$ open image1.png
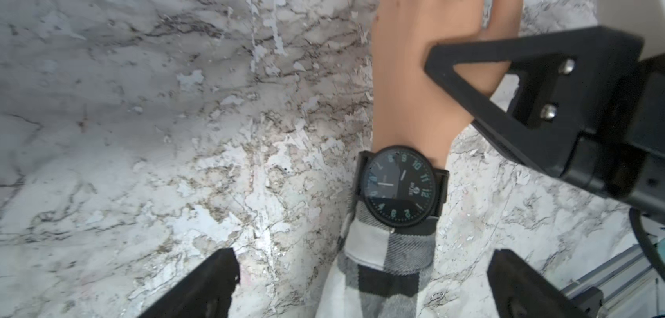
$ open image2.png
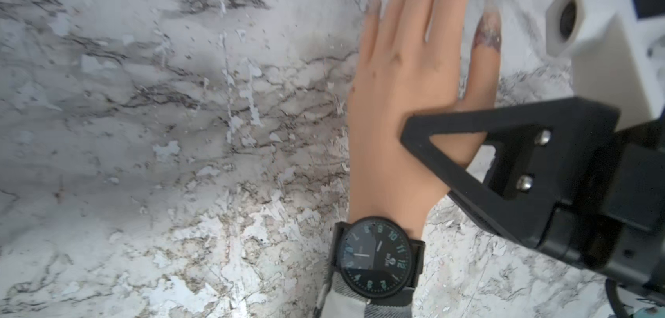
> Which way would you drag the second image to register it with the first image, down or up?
up
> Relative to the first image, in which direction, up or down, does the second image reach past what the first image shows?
up
